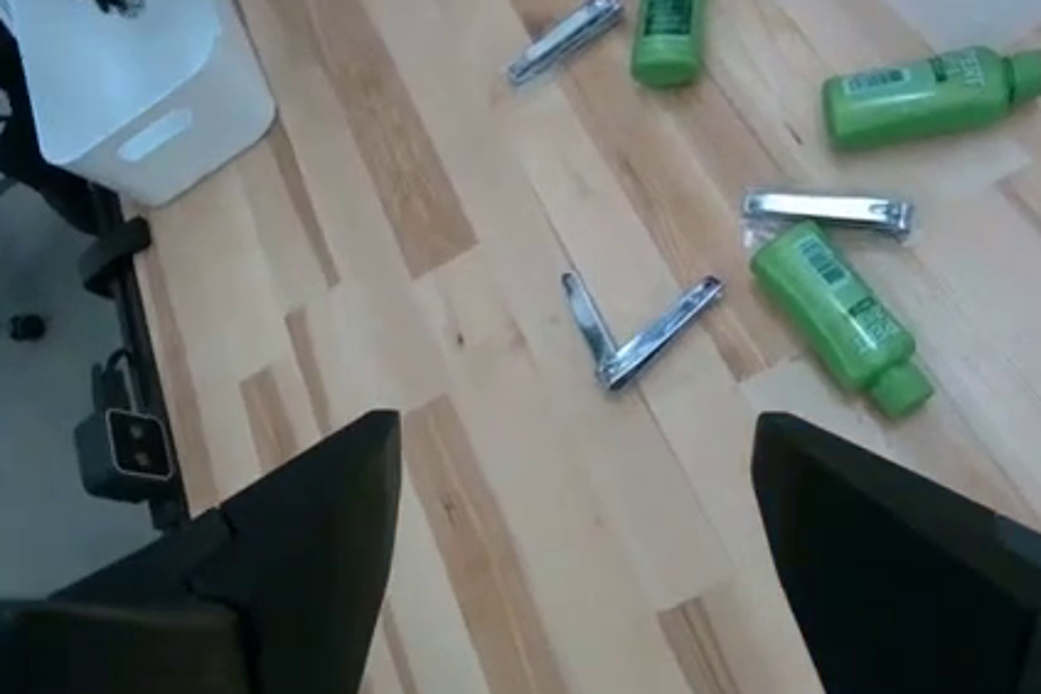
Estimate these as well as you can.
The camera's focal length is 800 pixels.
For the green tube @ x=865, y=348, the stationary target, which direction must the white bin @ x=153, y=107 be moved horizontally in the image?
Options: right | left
right
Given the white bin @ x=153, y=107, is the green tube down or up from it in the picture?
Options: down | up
down
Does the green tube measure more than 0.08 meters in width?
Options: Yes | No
No
